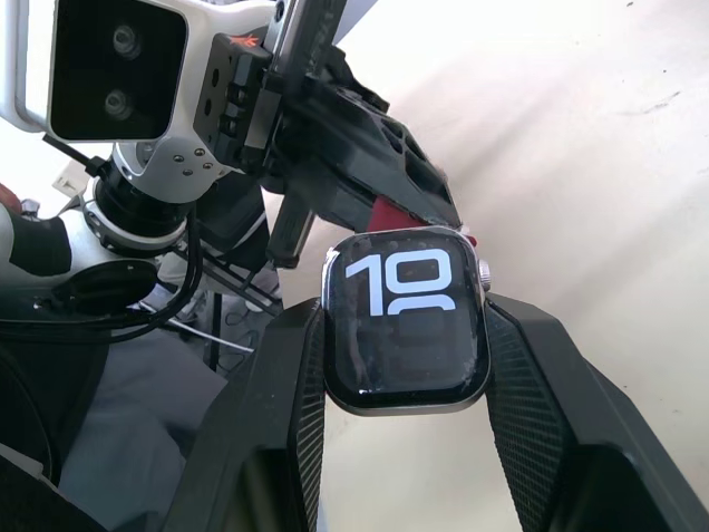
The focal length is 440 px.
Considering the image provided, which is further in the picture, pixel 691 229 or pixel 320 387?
pixel 691 229

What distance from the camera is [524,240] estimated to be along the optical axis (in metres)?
0.205

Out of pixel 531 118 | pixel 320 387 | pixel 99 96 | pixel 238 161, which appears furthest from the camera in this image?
pixel 531 118

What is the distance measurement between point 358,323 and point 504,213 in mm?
157

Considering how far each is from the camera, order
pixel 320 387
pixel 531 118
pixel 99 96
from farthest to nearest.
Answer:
pixel 531 118 → pixel 99 96 → pixel 320 387

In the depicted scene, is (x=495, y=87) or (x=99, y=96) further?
(x=495, y=87)

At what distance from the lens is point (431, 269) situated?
9.3 cm

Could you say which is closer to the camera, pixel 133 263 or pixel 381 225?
pixel 381 225

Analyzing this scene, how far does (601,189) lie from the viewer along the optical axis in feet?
0.631

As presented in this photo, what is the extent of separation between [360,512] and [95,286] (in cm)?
20.8

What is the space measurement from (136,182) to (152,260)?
7.3cm

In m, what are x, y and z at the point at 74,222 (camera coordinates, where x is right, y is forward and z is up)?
(-0.172, 0.268, 0.027)

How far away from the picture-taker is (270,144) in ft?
0.472

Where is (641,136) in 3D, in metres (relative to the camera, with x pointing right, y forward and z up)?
(0.129, 0.193, 0.058)

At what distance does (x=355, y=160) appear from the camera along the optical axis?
123 mm

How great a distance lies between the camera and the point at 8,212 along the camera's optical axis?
0.247 m

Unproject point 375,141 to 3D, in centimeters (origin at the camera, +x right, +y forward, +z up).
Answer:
(0.6, 12.3, 3.5)

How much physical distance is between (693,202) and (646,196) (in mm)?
17

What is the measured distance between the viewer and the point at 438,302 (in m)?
0.090

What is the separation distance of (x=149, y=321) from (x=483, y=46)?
0.314 m

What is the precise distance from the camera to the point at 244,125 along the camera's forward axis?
13.7 centimetres

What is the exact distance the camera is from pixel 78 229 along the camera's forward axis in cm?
26.7

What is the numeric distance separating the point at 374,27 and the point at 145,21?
0.478 m
